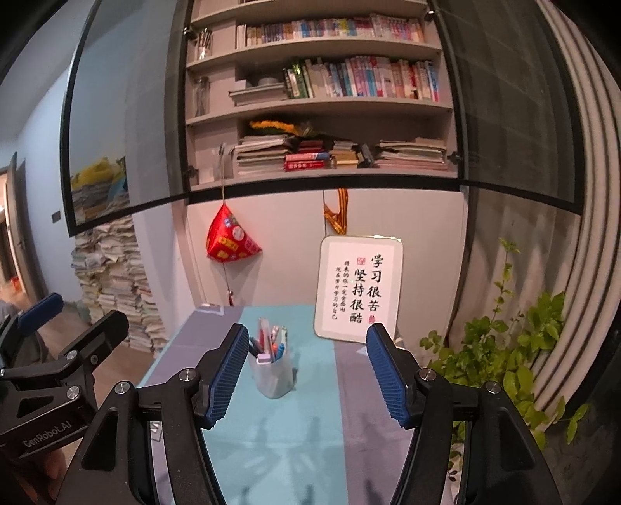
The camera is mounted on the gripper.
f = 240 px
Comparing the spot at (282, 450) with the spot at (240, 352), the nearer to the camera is the spot at (240, 352).
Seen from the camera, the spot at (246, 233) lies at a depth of 0.83 metres.
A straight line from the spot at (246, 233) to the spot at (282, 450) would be 0.70 metres long.
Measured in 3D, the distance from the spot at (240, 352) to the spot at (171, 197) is 0.79 metres.
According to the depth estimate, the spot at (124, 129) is 0.55 metres from the camera.
